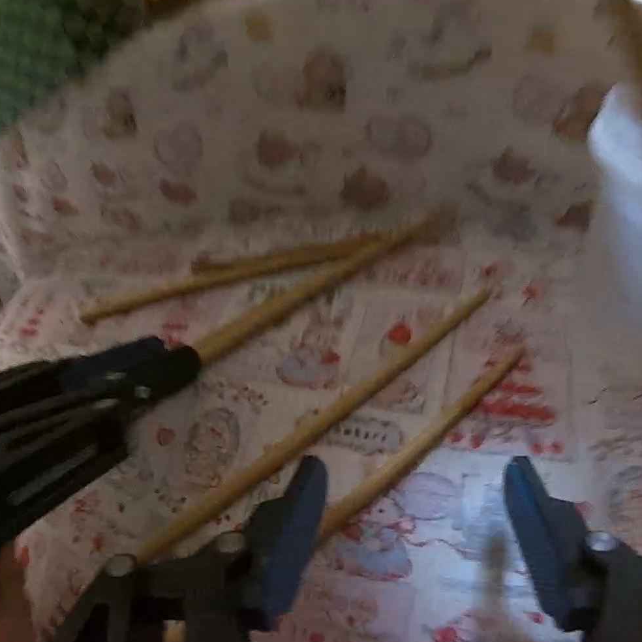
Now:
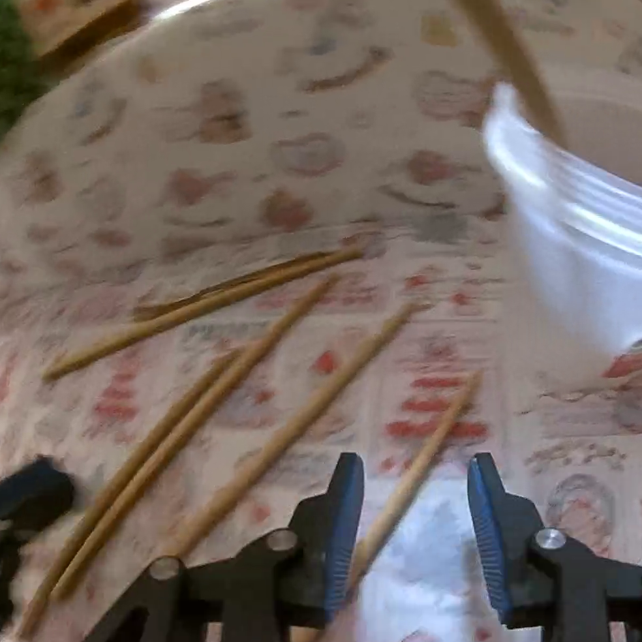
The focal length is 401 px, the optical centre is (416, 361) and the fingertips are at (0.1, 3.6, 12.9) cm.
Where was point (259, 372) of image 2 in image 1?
[326, 337]
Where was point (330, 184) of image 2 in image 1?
[415, 170]
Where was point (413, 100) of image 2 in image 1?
[508, 102]
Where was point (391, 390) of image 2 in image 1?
[462, 367]
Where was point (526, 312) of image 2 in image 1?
[591, 311]
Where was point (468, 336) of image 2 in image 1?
[537, 327]
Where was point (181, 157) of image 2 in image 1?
[272, 119]
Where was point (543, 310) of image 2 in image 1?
[620, 302]
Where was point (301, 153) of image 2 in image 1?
[393, 135]
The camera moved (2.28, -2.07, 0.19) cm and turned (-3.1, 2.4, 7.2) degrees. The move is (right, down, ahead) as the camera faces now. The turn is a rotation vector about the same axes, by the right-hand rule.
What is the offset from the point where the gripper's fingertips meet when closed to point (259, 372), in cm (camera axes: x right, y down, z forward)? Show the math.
Same point in image 1: (326, 337)
Lens distortion: too large to triangulate
Depth ≈ 17.7 cm
Right of the camera ≈ -7.3 cm
Down from the camera ≈ 0.5 cm
Offset = (right, down, depth) − fingertips = (-7.3, 0.5, 17.7) − (0.1, 3.6, 12.9) = (-7.4, -3.1, 4.8) cm
If I closed now, would that point be between the fingertips? no
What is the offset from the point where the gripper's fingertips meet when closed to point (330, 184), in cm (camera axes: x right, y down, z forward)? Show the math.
Same point in image 1: (415, 170)
Lens distortion: too large to triangulate
Depth ≈ 19.4 cm
Right of the camera ≈ -4.6 cm
Down from the camera ≈ -9.4 cm
Offset = (right, down, depth) − fingertips = (-4.6, -9.4, 19.4) − (0.1, 3.6, 12.9) = (-4.7, -13.0, 6.5) cm
If I closed now, would that point be between the fingertips? no
